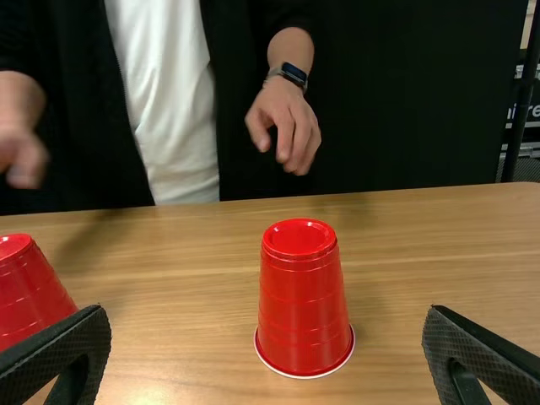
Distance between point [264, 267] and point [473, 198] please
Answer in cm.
approximately 46.0 cm
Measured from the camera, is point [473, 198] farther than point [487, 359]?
yes
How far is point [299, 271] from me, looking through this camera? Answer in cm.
approximately 25.0 cm
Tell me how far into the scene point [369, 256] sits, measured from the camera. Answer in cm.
approximately 43.1 cm
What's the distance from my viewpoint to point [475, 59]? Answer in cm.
approximately 56.4 cm
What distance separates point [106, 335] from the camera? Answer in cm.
approximately 9.5 cm
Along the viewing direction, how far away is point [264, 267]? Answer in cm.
approximately 27.3 cm
